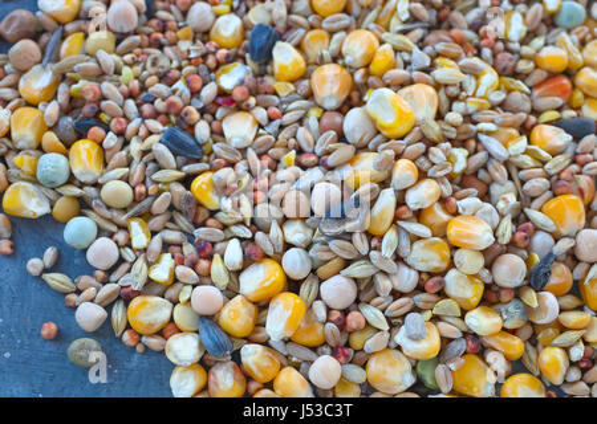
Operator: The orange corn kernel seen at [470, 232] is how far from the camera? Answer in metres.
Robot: The depth is 0.173 m.
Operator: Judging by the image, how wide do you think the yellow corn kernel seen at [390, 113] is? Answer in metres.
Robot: Looks like 0.008 m.
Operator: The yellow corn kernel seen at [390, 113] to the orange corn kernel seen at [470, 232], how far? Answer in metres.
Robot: About 0.029 m, straight-line.
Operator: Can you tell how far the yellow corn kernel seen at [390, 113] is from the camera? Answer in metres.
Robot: I'd estimate 0.180 m.
